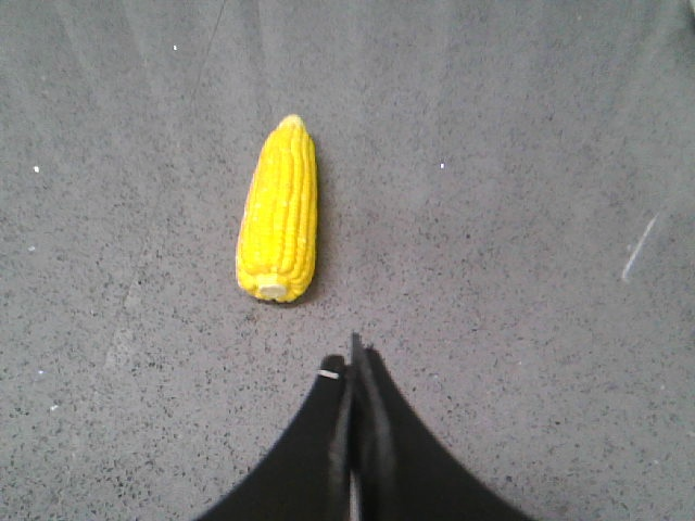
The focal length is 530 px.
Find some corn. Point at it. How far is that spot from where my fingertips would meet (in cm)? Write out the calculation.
Where the fingertips would meet: pixel (357, 394), depth ≈ 11.7 cm
Corn: pixel (276, 244), depth ≈ 33.5 cm
Forward = object depth − fingertip depth = 33.5 − 11.7 = 21.8 cm
Right of the fingertips ≈ -4.5 cm
Down from the fingertips ≈ -3.4 cm
Distance = √(forward² + right² + down²) = √(21.8² + (-4.5)² + (-3.4)²) = 22.5 cm
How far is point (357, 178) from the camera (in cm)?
43.8
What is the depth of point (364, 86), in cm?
52.9
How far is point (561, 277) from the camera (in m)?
0.371
